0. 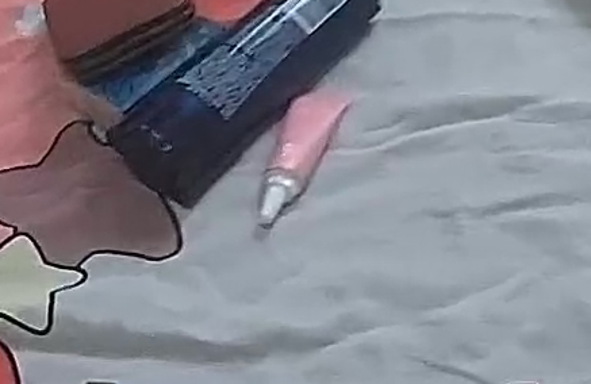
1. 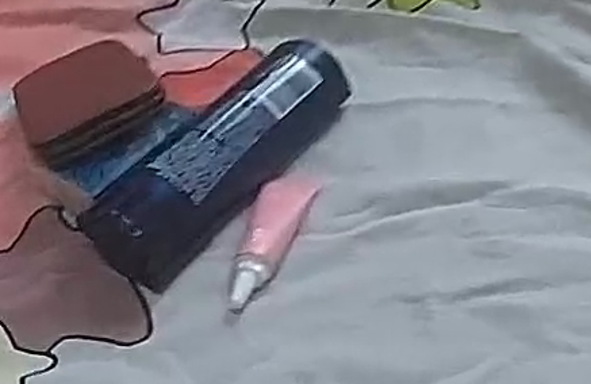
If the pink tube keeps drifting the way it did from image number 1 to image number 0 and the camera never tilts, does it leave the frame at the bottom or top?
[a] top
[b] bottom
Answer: [a]
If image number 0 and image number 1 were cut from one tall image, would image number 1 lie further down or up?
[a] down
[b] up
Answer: [b]
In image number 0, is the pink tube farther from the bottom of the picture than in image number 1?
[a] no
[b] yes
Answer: [b]
